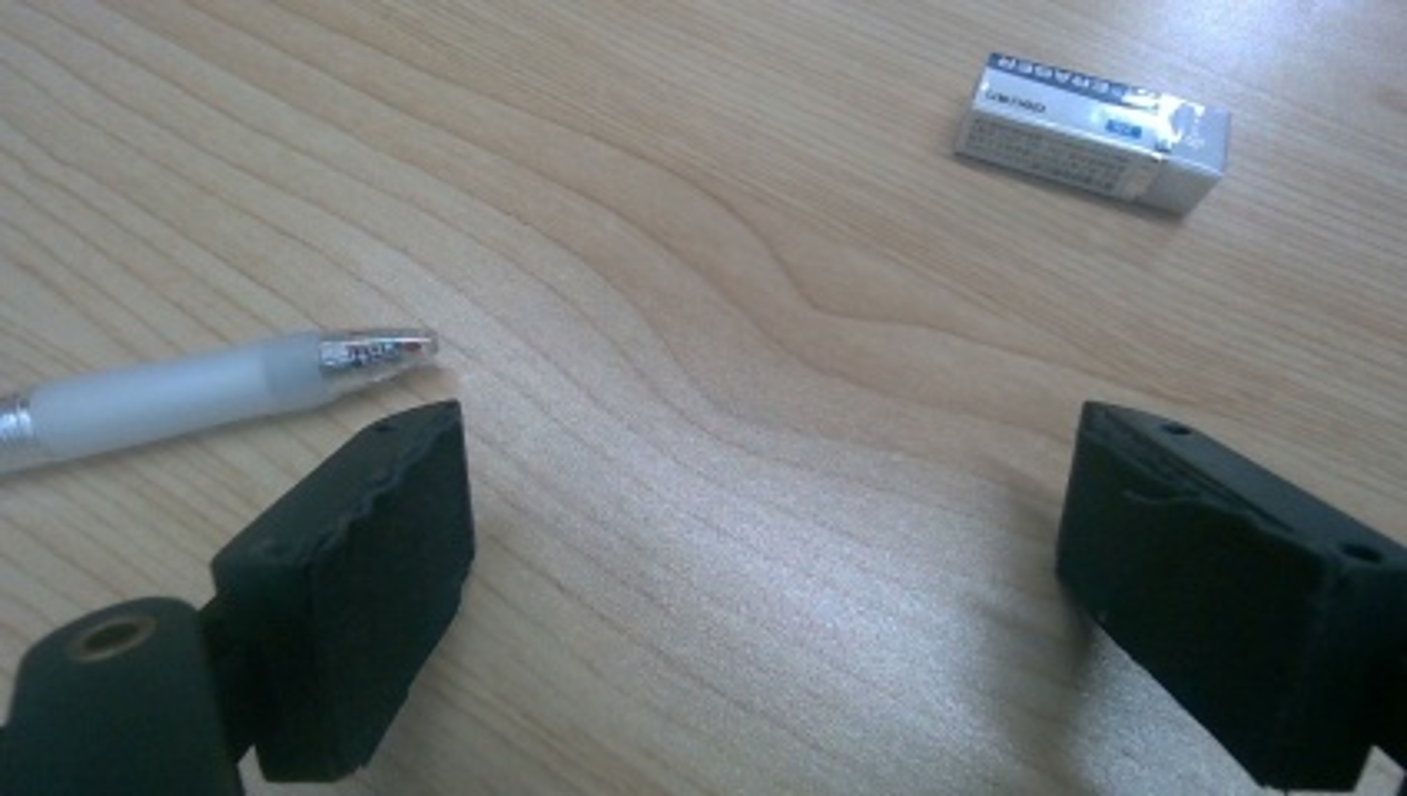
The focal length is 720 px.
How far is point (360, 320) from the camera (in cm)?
12.1
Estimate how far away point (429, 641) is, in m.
0.077
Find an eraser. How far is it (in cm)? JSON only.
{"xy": [1093, 134], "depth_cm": 12.5}
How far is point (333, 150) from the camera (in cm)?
13.9
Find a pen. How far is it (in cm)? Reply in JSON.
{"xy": [200, 396], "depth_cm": 10.4}
